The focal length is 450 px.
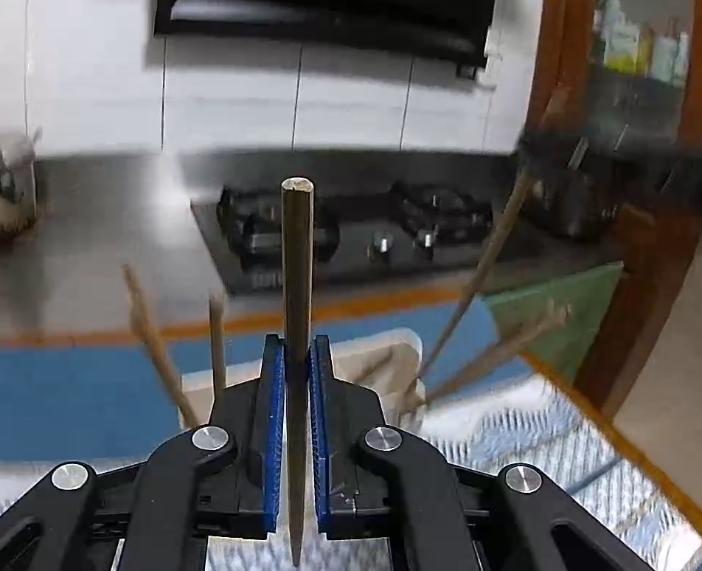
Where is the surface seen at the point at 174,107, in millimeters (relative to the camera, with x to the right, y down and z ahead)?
(-400, -403, 925)

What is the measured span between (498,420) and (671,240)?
0.990 metres

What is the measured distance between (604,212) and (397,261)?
2.120ft

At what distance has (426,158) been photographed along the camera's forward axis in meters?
1.284

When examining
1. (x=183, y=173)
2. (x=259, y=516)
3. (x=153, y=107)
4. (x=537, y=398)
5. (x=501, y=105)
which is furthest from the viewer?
(x=501, y=105)

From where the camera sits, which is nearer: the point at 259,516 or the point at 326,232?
the point at 259,516

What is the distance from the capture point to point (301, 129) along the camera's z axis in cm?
109.8

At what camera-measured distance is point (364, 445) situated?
0.270ft

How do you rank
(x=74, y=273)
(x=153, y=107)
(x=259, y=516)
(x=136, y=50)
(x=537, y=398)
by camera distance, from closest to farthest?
(x=259, y=516) → (x=537, y=398) → (x=74, y=273) → (x=136, y=50) → (x=153, y=107)

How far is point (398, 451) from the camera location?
0.081 metres

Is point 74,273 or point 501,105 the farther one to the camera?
point 501,105

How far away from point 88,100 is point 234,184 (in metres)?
0.408

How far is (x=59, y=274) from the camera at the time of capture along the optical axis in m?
0.648

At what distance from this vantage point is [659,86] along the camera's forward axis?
1025 millimetres

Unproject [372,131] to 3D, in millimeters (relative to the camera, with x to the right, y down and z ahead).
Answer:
(65, -417, 1194)

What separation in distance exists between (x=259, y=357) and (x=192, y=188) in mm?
649

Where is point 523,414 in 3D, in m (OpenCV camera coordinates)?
(0.209, 0.158, 0.508)

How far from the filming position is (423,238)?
3.025ft

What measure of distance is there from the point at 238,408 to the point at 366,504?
36mm

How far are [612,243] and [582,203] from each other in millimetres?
234

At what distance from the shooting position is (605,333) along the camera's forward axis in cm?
128.5

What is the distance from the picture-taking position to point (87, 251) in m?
0.733

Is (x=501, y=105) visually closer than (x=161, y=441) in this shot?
No
